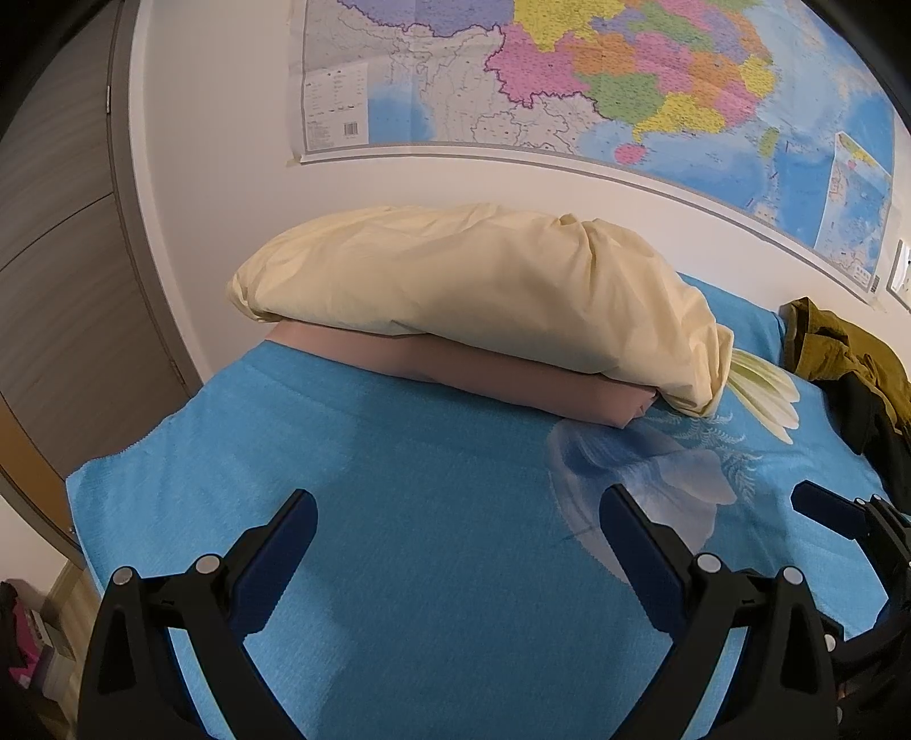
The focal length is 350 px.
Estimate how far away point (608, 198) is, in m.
0.353
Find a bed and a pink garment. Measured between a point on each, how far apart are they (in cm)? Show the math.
Bed: pixel (399, 570), depth ≈ 15.9 cm
Pink garment: pixel (483, 370), depth ≈ 24.2 cm
Offset across the image ≈ 11.5 cm
Depth offset = 24.2 − 15.9 = 8.3 cm
Distance = √(offset across the image² + depth offset²) = √(11.5² + 8.3²) = 14.2 cm
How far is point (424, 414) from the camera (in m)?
0.237
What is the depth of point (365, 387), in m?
0.257
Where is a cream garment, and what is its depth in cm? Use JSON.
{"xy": [483, 279], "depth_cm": 23.6}
